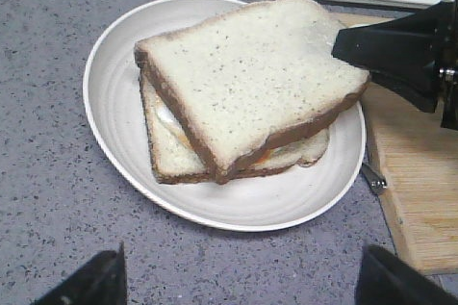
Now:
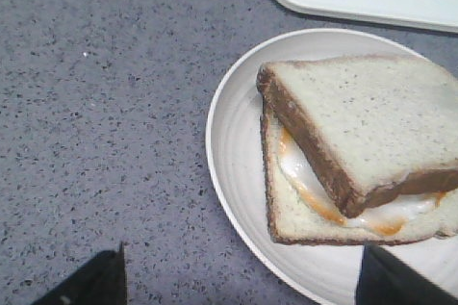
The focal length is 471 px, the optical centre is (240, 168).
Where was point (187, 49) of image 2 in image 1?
[62, 22]
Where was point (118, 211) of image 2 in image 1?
[4, 170]
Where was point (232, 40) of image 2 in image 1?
[107, 13]
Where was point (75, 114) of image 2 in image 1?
out of view
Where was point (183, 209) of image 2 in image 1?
[70, 164]
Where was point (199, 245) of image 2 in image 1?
[88, 194]
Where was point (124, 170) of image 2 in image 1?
[7, 134]
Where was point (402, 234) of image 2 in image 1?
[270, 162]
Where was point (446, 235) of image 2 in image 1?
[308, 161]
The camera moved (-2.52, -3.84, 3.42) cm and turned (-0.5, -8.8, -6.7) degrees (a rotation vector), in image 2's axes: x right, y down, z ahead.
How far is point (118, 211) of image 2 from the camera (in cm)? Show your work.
Same point in image 1: (4, 170)
Lens distortion: small
Without the rotation = (4, 170) rotated by (0.5, 8.8, 6.7) degrees = (90, 144)
Parallax in y = 144 - 211 = -67 px
Pixels from centre = 144 - 168 = -24 px
Depth = (focal length * move down - pixels from centre * move ahead) / parallax = (471 * (-3.84) - (-24) * 3.42) / (-67) = (-1808.64 - (-82.08)) / (-67) = -1726.56 / (-67) = 25.8 cm
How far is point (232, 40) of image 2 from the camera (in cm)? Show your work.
Same point in image 1: (107, 13)
Lens distortion: small
Without the rotation = (107, 13) rotated by (0.5, 8.8, 6.7) degrees = (201, 3)
Parallax in y = 3 - 40 = -37 px
Pixels from centre = 3 - 168 = -165 px
Depth = (focal length * move down - pixels from centre * move ahead) / parallax = (471 * (-3.84) - (-165) * 3.42) / (-37) = (-1808.64 - (-564.3)) / (-37) = -1244.34 / (-37) = 33.6 cm
